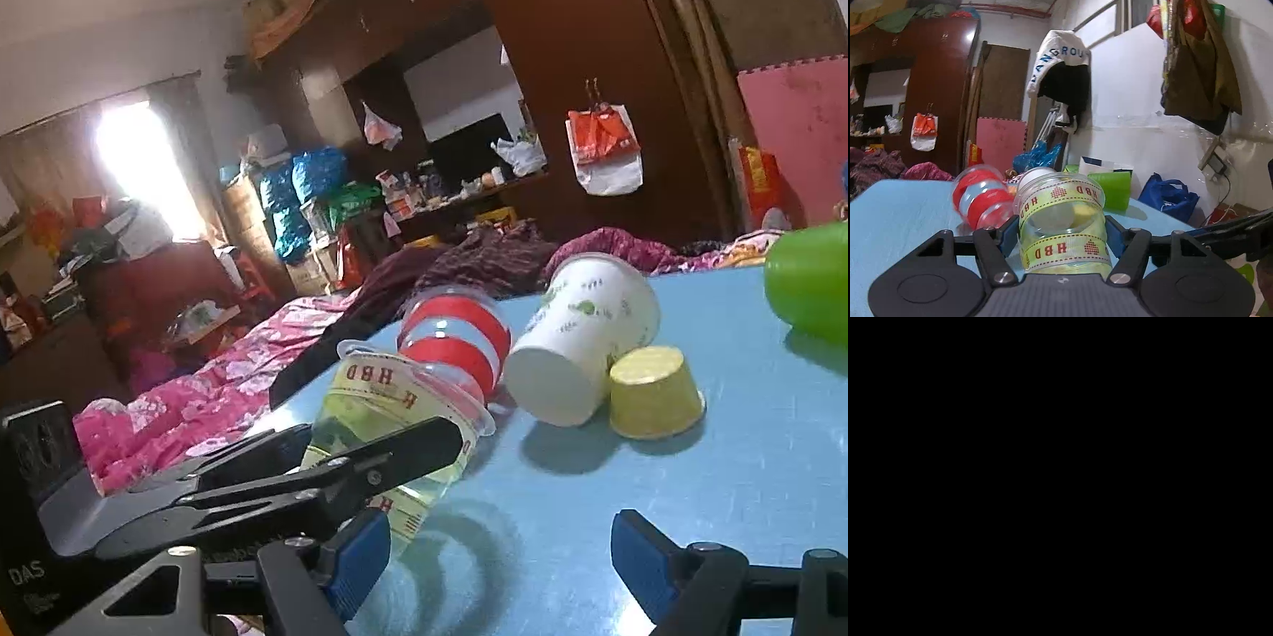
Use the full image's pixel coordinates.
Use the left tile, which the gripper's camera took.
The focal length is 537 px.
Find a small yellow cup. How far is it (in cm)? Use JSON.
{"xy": [655, 391], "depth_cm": 23.5}
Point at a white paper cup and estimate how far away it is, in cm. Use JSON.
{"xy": [579, 344], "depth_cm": 25.1}
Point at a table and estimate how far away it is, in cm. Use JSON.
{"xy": [830, 473], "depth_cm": 17.7}
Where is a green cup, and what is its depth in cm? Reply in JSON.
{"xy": [845, 286], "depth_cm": 21.7}
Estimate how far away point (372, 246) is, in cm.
313.1
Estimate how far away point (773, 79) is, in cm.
203.7
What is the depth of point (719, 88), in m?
2.12
